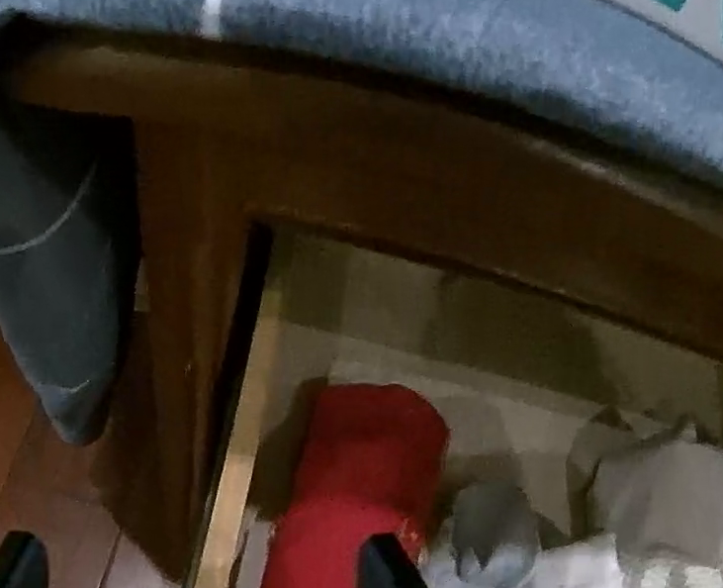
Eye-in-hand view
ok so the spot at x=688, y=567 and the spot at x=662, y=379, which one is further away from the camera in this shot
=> The spot at x=662, y=379
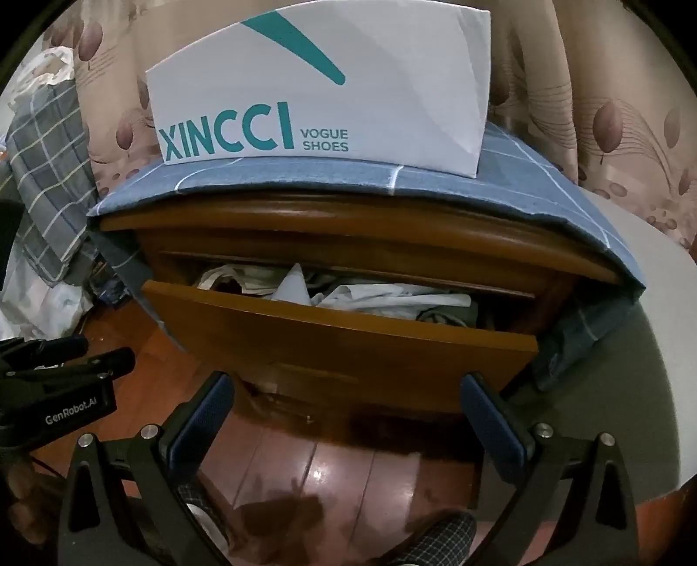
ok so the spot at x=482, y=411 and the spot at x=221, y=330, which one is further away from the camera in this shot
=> The spot at x=221, y=330
